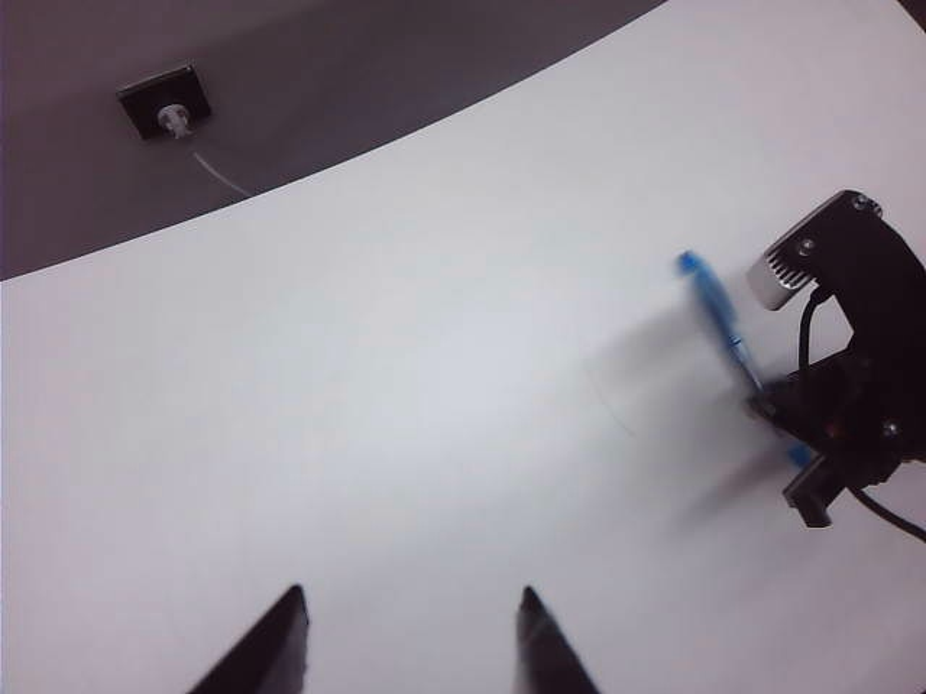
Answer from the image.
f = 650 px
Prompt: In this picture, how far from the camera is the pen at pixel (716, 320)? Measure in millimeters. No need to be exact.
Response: 411 millimetres

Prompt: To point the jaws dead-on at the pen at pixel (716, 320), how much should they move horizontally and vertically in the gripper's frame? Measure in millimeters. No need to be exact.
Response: 157 millimetres to the right, 104 millimetres down

